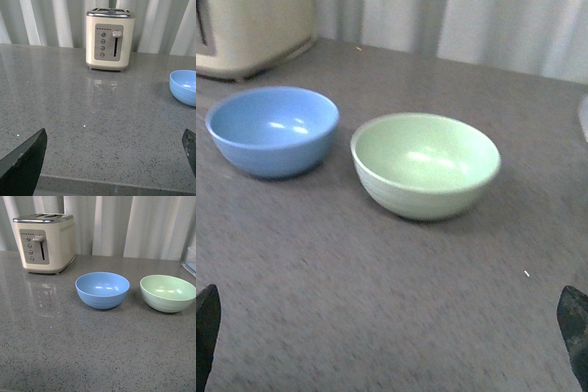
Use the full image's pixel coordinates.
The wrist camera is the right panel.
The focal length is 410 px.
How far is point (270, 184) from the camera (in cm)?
42.8
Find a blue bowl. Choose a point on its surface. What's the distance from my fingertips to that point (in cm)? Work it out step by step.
Where the fingertips would meet: at (380, 296), depth ~ 10.0 cm
Blue bowl: at (273, 128), depth ~ 48.1 cm
Forward = object depth - fingertip depth = 48.1 - 10.0 = 38.1 cm
Right of the fingertips ~ -9.6 cm
Down from the fingertips ~ -11.2 cm
Distance = sqrt(forward**2 + right**2 + down**2) = sqrt(38.1**2 + (-9.6)**2 + (-11.2)**2) = 40.9 cm
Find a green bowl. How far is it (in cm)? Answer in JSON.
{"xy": [427, 164], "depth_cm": 43.5}
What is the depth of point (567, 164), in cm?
46.8
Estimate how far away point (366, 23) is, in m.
0.76
